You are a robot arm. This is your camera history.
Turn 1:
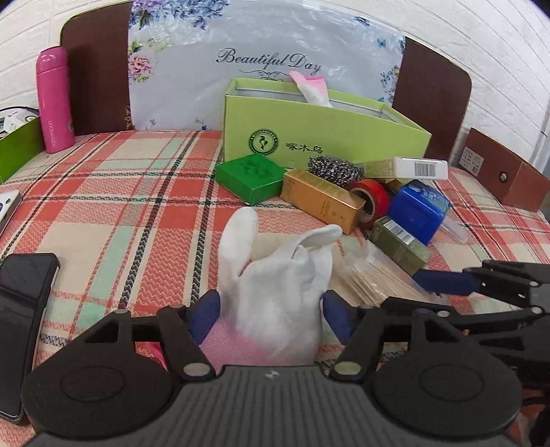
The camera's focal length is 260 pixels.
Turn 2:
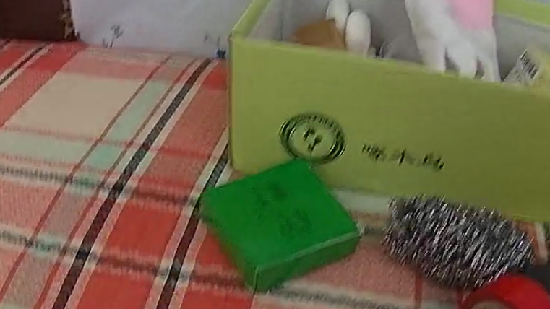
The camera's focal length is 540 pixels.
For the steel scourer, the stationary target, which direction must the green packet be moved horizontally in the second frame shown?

Right

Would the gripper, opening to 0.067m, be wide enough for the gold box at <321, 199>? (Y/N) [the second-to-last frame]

Y

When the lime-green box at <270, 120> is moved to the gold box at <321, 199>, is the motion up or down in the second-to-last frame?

Down

